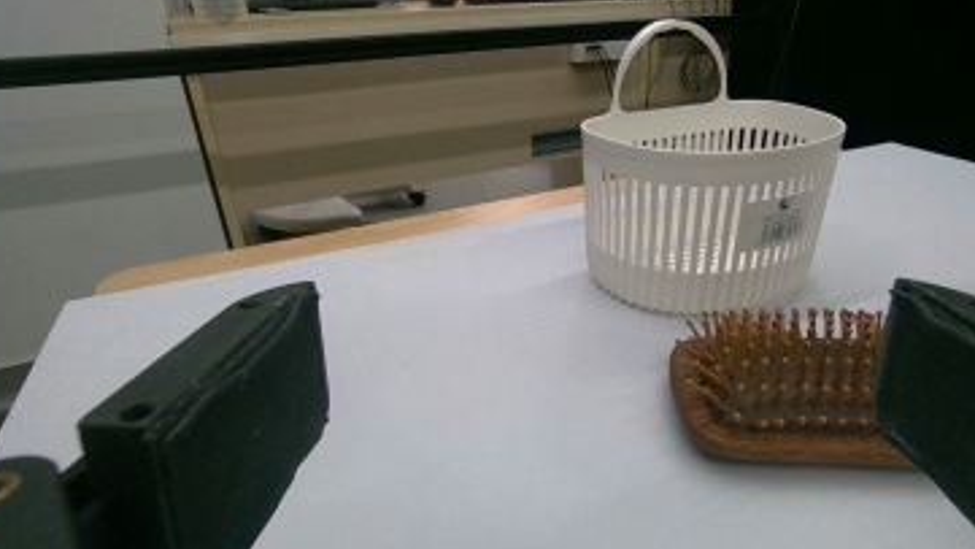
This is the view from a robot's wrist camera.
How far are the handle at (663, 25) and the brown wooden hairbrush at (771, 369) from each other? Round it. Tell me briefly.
That's roughly 23 centimetres.

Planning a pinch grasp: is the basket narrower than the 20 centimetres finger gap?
Yes.

